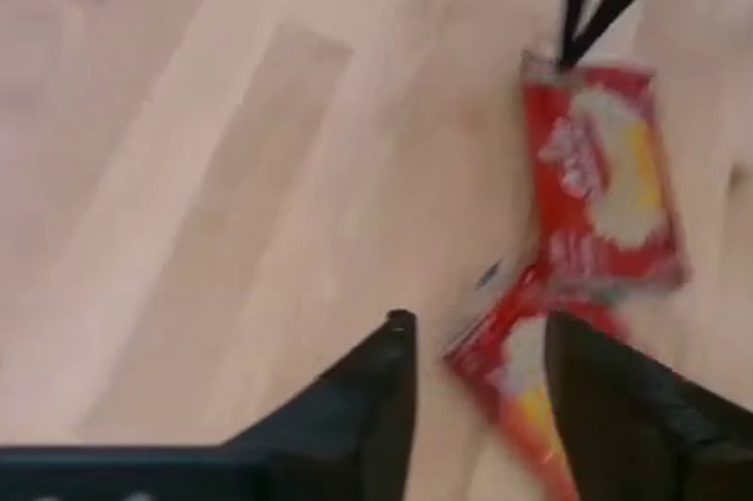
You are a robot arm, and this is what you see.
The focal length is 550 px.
The side of the gripper that the red popcorn bag near <611, 250> is on is the right.
The camera's distance to the red popcorn bag near <611, 250> comes out to 33.4 cm.
